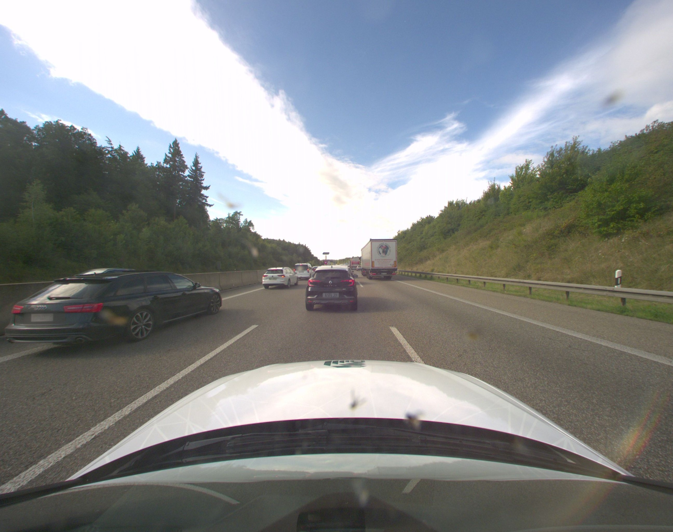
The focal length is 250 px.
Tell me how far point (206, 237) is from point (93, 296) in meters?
68.6

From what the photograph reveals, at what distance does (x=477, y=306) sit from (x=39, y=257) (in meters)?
37.5

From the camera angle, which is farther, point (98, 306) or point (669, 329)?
point (669, 329)

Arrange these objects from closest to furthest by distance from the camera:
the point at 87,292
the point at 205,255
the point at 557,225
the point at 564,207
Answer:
the point at 87,292
the point at 557,225
the point at 564,207
the point at 205,255

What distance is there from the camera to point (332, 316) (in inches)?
300

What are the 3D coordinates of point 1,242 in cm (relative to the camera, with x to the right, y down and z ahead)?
(-3015, -193, 2238)

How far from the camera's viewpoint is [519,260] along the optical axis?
60.4 feet

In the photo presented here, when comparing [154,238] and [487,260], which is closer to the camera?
[487,260]

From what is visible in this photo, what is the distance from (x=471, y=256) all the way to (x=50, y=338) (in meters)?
32.6

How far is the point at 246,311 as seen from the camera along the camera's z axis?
882 centimetres

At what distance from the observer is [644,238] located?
12689 mm

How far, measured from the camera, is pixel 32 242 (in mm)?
23848

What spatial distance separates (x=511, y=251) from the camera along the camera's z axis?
23.1m

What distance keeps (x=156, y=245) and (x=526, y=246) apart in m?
52.5

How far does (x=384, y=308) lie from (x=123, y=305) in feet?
23.1

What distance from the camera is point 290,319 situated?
287 inches

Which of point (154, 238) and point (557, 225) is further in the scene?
point (154, 238)

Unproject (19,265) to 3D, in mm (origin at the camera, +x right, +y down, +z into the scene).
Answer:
(-29780, 42, 23302)

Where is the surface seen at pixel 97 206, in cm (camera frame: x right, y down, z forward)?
(-4846, -1136, 5005)

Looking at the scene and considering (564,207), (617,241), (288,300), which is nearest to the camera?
(288,300)

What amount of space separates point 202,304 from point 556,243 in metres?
22.7

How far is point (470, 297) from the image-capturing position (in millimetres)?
11622

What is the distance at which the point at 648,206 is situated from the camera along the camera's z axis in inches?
551
